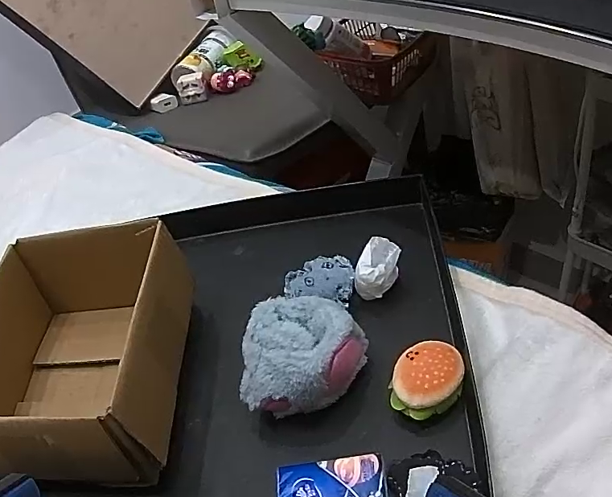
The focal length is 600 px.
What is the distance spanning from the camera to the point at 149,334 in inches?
16.56

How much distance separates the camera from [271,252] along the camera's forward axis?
581mm

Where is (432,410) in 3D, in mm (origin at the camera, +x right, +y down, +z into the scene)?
(91, 112, 406)

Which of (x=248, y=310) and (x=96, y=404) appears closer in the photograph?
(x=96, y=404)

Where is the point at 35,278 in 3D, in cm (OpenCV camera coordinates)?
(-25.5, 2.4, 52.8)

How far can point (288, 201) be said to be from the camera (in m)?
0.599

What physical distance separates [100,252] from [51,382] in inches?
4.97

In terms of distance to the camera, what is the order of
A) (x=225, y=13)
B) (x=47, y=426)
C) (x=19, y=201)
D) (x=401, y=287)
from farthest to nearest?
1. (x=19, y=201)
2. (x=225, y=13)
3. (x=401, y=287)
4. (x=47, y=426)

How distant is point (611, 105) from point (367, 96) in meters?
0.377

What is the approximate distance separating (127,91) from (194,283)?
563 mm

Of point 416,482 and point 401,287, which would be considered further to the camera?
point 401,287

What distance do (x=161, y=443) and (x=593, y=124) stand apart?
2.024 feet

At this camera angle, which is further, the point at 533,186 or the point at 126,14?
the point at 126,14

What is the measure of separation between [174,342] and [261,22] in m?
0.383

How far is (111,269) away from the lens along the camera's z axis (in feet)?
1.713

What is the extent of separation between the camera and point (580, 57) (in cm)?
38.3

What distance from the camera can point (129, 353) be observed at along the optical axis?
383 millimetres

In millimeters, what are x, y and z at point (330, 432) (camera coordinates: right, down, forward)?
(20, 133, 424)

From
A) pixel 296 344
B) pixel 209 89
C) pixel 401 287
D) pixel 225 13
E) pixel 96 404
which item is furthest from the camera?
pixel 209 89

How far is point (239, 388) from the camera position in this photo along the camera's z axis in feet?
1.534

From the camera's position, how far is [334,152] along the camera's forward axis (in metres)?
0.928

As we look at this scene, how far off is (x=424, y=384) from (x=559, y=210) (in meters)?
0.621

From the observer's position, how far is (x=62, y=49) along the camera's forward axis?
899 mm
